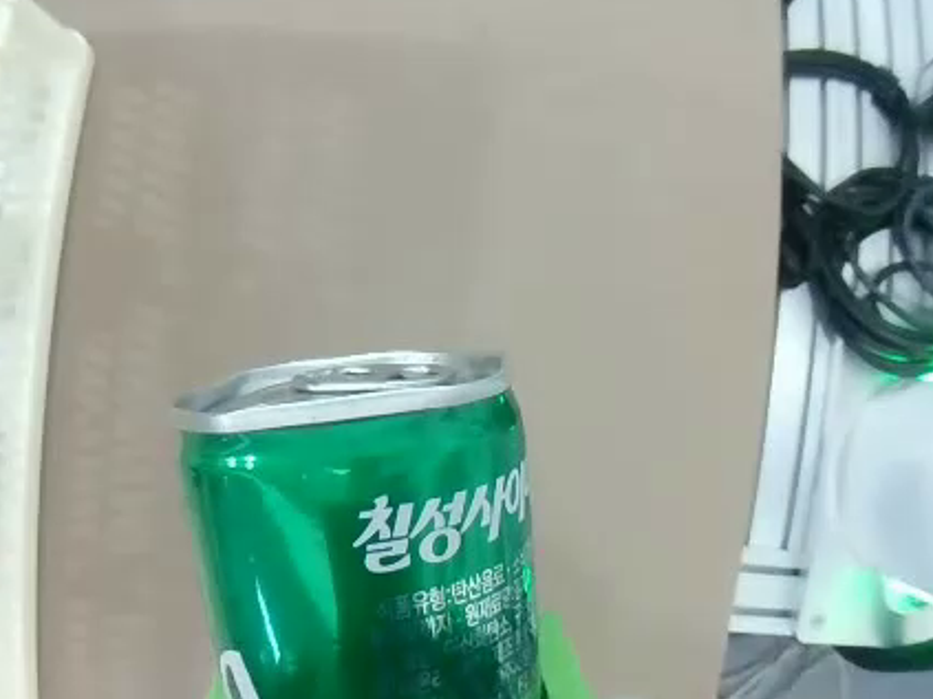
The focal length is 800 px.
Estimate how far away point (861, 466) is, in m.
0.458
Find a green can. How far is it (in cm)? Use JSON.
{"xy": [376, 605], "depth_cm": 10.0}
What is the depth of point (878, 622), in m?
0.485
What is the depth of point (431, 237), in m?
0.357
